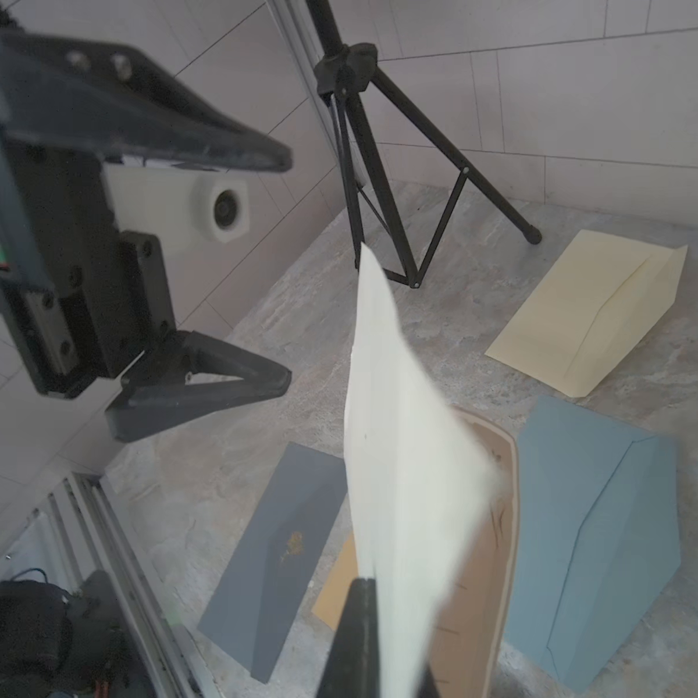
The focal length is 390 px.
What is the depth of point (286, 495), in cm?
49.2
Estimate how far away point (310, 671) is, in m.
0.378
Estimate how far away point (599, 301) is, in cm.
46.7
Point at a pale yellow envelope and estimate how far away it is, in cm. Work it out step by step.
Location: (604, 294)
Edges: (548, 271), (638, 341)
Size in pixels = sqrt((638 - 548)**2 + (341 - 271)**2) = 114 px
Real size ~ 13.6 cm
Depth = focal length * real size / size in pixels = 390 * 13.6 / 114 = 46.5 cm
